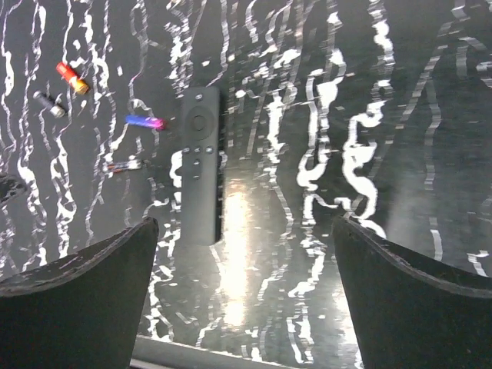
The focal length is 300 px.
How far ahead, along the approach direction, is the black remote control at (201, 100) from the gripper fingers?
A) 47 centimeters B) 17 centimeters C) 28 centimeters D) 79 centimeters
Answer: B
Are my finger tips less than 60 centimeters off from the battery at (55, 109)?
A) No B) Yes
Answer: B
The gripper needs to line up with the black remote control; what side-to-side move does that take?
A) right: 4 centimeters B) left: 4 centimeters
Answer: B
